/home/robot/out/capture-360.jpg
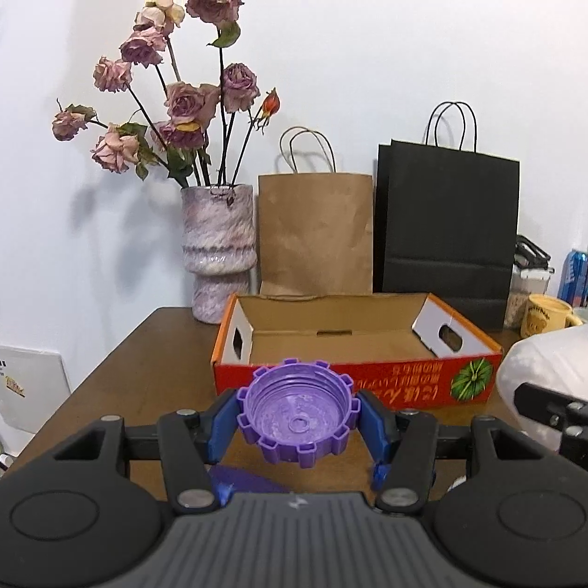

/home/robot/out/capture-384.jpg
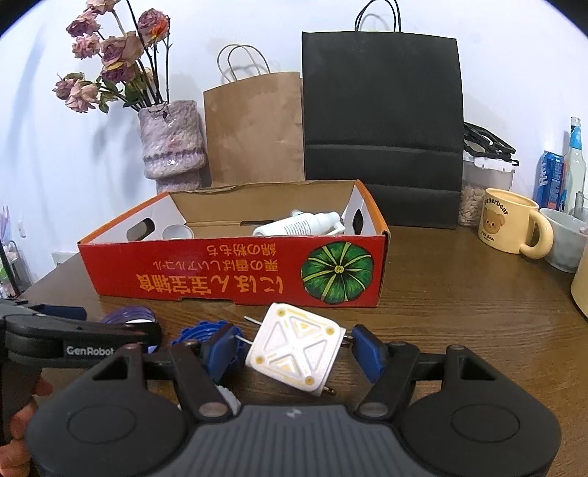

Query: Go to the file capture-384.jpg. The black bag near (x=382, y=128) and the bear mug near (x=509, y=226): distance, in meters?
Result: 0.237
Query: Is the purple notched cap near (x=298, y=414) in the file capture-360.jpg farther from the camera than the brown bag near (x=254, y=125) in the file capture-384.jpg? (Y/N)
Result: N.
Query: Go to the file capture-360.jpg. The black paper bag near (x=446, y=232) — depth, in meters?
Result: 0.543
